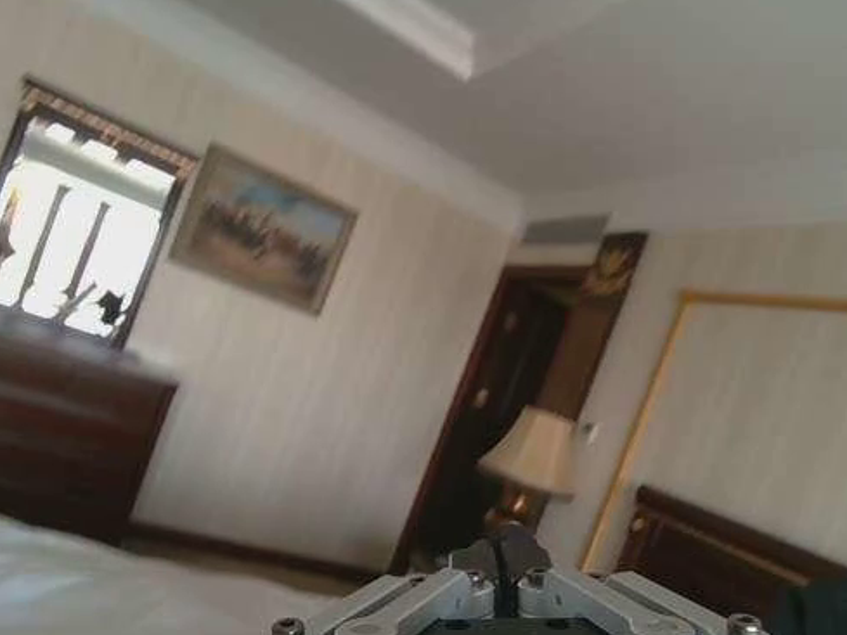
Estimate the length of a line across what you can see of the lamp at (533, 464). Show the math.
Real size: about 37.7 cm
Opposite edges: (478, 464), (572, 464)
Size in the image = 572 - 478 = 94 px
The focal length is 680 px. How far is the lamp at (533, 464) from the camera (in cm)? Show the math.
Distance = focal length * real size / size in the image = 680 * 37.7 / 94 = 272.7 cm
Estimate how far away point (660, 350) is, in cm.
269.4
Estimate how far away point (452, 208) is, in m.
3.73
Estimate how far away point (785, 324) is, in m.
2.26
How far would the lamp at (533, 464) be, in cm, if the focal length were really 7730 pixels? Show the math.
Distance = focal length * real size / size in the image = 7730 * 37.7 / 94 = 3100.2 cm
